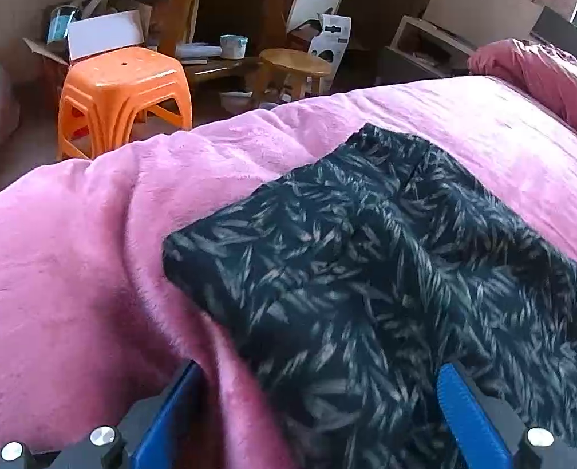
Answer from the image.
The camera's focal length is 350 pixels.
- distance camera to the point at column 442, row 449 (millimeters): 86
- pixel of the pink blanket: column 63, row 263
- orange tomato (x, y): No orange tomato in view
